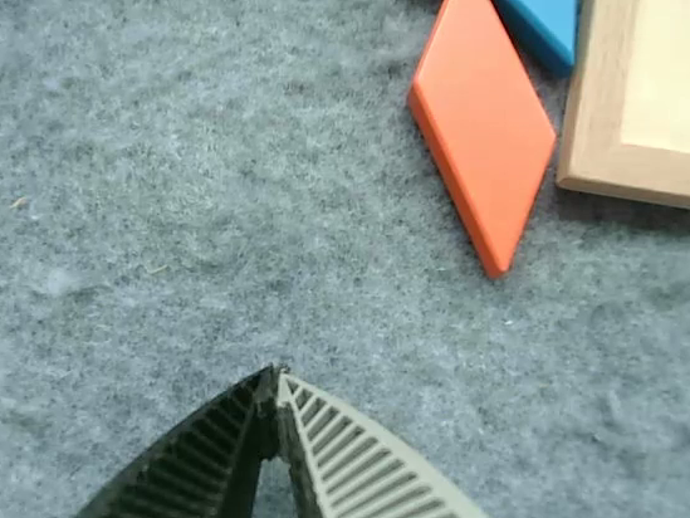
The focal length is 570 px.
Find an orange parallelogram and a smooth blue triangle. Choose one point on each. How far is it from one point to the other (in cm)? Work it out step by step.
Orange parallelogram: pixel (474, 102), depth ≈ 12.8 cm
Smooth blue triangle: pixel (541, 24), depth ≈ 12.9 cm
Offset in the image plane ≈ 2.4 cm
Depth offset = 12.9 - 12.8 = 0.1 cm
Straight-line distance = sqrt(offset in the image plane^2 + depth offset^2) = sqrt(2.4^2 + 0.1^2) = 2.4 cm
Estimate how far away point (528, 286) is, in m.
0.13
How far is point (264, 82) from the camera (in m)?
0.14
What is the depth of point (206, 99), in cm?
14.1
